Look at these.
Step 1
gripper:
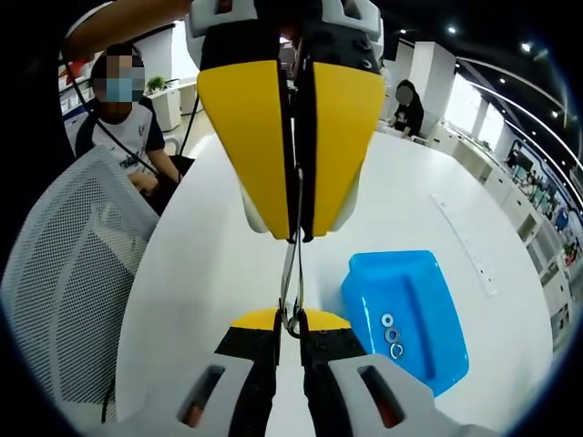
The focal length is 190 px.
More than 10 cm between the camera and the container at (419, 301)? Yes
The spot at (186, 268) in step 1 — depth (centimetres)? 20.5
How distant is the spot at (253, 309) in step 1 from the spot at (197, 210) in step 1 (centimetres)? 17.7
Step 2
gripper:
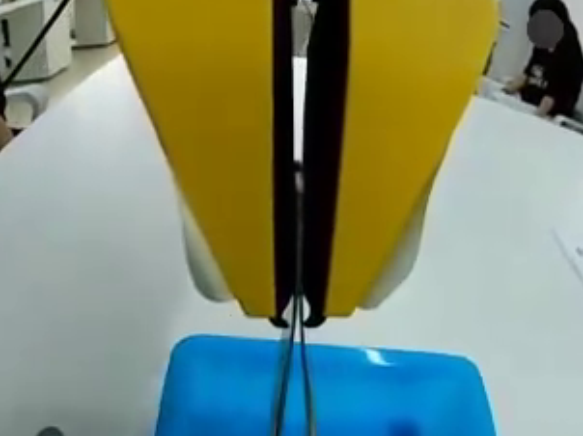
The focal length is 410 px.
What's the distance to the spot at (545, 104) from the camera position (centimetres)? 171.6
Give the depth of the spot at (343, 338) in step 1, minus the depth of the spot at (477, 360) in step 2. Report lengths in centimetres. -14.1
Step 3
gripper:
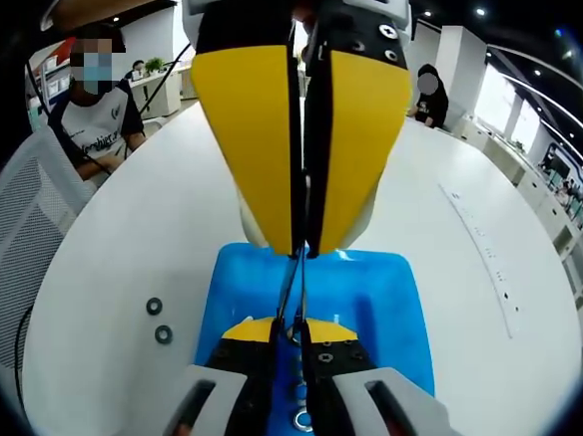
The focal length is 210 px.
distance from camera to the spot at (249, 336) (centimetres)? 8.0
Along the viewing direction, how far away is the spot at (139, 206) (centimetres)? 20.7
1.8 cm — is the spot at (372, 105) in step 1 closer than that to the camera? No
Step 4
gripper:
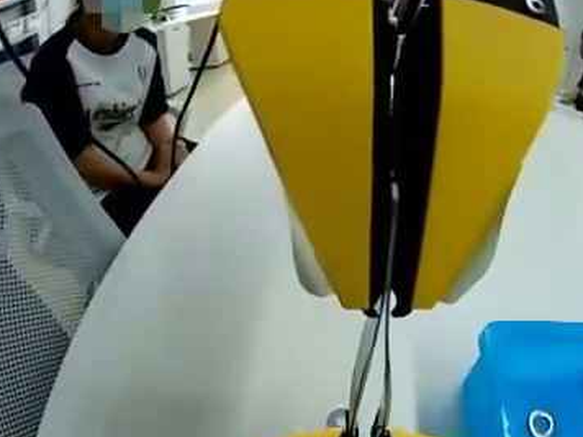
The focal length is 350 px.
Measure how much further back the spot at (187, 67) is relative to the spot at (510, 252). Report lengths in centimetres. 302.7
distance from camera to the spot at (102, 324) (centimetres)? 21.4
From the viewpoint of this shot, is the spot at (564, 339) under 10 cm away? No
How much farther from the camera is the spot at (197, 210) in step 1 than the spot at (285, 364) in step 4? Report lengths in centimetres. 8.9
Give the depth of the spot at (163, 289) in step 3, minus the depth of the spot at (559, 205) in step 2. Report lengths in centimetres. -26.0
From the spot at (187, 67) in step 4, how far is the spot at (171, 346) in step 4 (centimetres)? 364.5
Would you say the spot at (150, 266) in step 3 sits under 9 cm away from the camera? No
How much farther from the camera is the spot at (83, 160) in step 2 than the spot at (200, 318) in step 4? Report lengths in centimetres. 12.1
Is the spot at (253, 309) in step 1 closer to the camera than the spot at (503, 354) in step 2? Yes
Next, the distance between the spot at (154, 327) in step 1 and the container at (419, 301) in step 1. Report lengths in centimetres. 31.6
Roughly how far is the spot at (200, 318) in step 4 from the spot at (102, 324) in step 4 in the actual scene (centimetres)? 7.8
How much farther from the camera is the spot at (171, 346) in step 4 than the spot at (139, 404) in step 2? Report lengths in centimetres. 3.3
